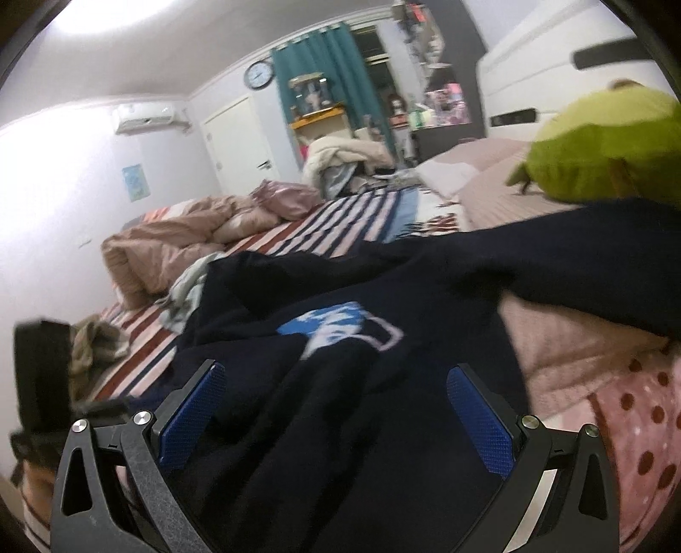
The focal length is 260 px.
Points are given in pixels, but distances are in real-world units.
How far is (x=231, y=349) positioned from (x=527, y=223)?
14.91 inches

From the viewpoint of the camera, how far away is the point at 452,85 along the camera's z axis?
4.580ft

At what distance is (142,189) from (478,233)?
3.114m

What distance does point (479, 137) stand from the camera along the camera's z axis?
1.096 metres

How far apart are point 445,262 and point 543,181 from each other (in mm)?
222

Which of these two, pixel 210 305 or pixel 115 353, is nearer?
pixel 210 305

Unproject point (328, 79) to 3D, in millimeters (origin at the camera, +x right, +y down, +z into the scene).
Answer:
(-68, -2353, 2248)

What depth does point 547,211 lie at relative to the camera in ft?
0.872

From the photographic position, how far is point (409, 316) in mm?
304

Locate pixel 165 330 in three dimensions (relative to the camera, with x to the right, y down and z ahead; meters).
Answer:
(-0.396, 0.097, 0.514)

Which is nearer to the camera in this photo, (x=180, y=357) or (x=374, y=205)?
(x=180, y=357)

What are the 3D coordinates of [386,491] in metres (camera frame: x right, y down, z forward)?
(0.036, 0.141, 0.139)

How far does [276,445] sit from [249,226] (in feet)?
3.503

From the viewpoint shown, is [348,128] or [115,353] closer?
[115,353]

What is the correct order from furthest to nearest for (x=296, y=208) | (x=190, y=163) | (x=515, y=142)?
(x=190, y=163) → (x=296, y=208) → (x=515, y=142)

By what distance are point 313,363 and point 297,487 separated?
12.3cm

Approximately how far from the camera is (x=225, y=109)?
2.727 m

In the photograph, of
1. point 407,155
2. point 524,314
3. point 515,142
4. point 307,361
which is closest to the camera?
point 524,314

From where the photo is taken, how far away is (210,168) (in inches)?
124.61

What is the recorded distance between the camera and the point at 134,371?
389 millimetres

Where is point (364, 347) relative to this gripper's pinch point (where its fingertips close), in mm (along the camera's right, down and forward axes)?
(29, 24, 137)

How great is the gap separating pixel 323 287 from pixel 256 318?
0.120 metres

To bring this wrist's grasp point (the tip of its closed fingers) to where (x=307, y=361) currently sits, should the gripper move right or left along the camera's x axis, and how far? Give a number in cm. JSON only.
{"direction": "left", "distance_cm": 2.7}

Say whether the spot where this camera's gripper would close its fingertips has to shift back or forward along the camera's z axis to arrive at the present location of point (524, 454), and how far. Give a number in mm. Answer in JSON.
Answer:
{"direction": "back", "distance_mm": 82}

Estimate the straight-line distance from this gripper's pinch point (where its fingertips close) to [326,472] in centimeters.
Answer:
10.1

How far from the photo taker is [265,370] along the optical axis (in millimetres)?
258

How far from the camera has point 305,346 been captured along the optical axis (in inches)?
11.12
